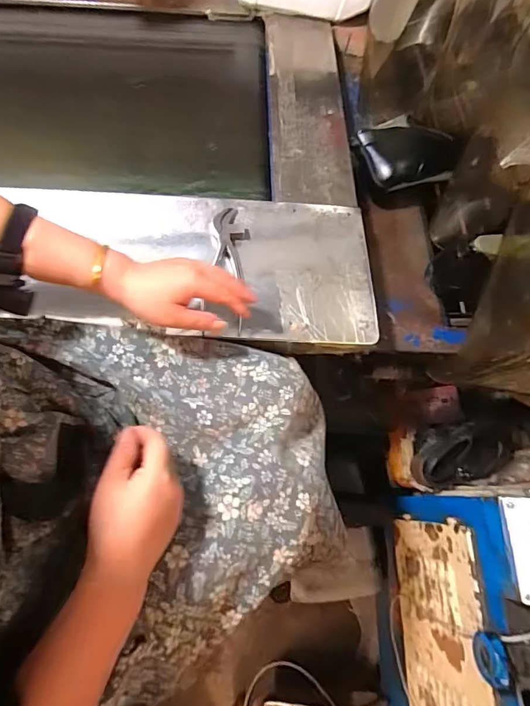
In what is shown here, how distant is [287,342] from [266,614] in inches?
36.40

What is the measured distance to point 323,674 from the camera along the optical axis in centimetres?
117.6

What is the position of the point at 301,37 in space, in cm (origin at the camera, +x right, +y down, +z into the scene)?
(7.6, -65.1, 84.7)

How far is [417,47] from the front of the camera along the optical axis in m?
0.77

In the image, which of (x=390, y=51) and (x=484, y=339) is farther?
(x=390, y=51)

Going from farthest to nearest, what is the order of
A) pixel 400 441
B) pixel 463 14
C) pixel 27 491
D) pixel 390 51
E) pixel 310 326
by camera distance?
pixel 400 441, pixel 390 51, pixel 463 14, pixel 310 326, pixel 27 491

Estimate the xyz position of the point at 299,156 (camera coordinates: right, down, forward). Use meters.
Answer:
(0.057, -0.327, 0.709)

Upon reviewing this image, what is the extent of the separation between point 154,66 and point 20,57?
25.3cm

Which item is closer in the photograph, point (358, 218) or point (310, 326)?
point (310, 326)

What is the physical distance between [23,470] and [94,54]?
77.3 cm

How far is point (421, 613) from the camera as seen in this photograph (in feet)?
2.97

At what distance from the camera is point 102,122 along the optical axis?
0.74m

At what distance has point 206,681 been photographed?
1162mm

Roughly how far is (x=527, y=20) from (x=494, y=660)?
77.8cm

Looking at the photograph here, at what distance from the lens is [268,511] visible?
0.50m

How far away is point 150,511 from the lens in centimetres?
39.2

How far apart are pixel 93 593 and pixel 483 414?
91.0 centimetres

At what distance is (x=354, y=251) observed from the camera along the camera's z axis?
64.9 cm

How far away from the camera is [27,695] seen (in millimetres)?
325

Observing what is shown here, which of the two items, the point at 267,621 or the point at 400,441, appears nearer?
the point at 400,441

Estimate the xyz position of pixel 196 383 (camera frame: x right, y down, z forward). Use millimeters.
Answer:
(-81, 32, 529)

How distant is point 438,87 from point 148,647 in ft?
2.76

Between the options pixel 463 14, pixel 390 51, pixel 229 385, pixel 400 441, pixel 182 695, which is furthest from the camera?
pixel 182 695
